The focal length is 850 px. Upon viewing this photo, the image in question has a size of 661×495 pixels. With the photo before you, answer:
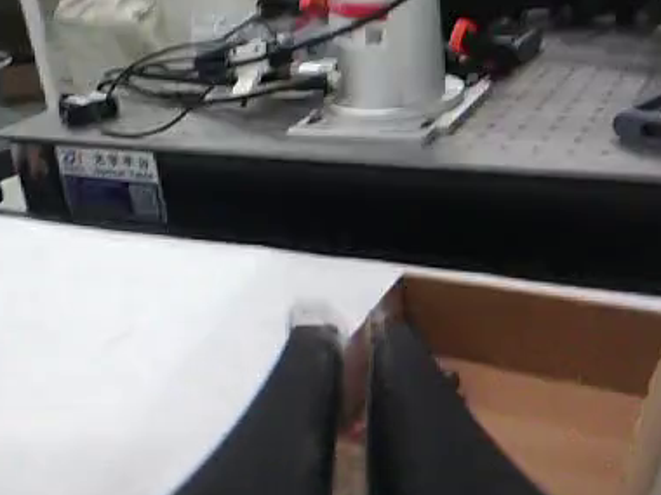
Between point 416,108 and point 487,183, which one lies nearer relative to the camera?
point 487,183

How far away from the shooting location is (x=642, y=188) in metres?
0.546

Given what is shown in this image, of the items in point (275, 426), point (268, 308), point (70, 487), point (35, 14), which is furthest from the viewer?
point (35, 14)

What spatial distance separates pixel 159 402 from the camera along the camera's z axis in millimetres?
481

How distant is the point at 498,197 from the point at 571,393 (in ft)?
0.639

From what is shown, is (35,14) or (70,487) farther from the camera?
(35,14)

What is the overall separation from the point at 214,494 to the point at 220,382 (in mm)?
419

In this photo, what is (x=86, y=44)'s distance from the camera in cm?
322.4

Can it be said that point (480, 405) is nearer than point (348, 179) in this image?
Yes

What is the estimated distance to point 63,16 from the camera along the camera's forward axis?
3203 millimetres

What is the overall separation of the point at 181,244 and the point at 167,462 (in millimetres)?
265

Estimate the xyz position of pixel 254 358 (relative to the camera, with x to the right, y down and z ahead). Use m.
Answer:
(-0.045, 0.065, 0.508)

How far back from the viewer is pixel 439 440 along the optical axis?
0.089 meters

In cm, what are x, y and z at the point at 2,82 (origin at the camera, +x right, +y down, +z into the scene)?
(-138.7, -70.0, 355.5)

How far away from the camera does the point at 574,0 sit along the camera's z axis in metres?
0.957

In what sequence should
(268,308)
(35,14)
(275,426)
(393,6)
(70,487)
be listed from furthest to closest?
(35,14) > (393,6) > (268,308) > (70,487) > (275,426)

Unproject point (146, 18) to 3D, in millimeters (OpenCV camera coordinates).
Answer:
(-727, -908, 3283)

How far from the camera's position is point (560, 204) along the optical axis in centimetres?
57.7

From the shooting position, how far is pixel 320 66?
74.4cm

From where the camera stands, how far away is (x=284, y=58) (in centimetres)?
77.8

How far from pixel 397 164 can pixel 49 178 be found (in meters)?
0.381

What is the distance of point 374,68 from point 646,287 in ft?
0.900

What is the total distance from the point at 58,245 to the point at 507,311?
0.405 metres
